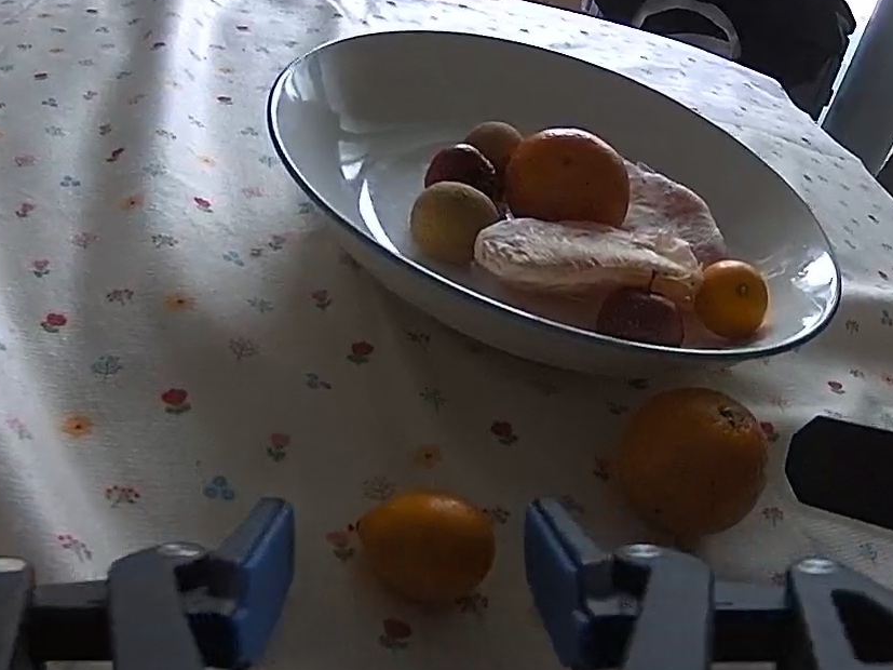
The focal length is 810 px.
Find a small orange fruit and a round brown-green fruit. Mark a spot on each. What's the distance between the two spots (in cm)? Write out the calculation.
Small orange fruit: at (424, 541), depth ≈ 16.3 cm
Round brown-green fruit: at (449, 215), depth ≈ 24.7 cm
Difference in the image plane ≈ 7.9 cm
Depth difference = 24.7 − 16.3 = 8.4 cm
Total distance = √(difference in the image plane² + depth difference²) = √(7.9² + 8.4²) = 11.5 cm
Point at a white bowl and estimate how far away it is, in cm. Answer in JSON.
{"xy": [359, 112], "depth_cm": 29.5}
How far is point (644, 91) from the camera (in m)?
0.343
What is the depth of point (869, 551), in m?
0.208
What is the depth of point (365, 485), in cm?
19.1
